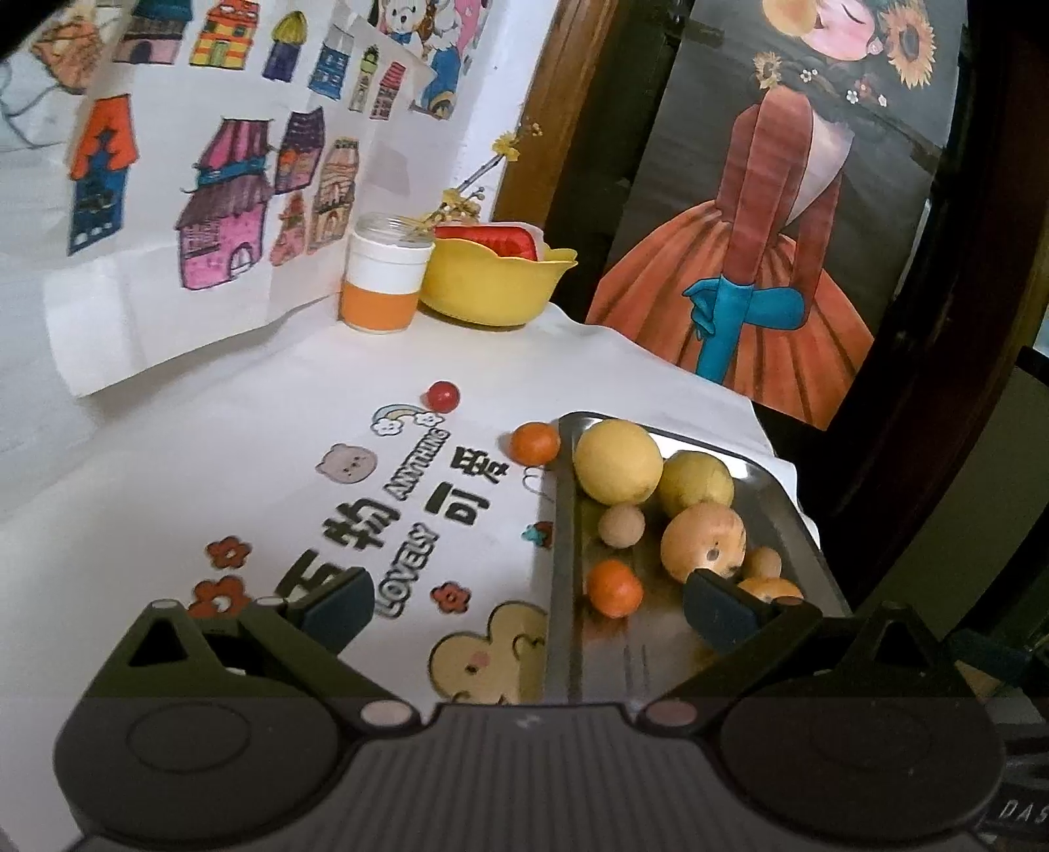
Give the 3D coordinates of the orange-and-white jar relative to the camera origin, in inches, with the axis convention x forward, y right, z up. 16.4, -5.2, 6.2
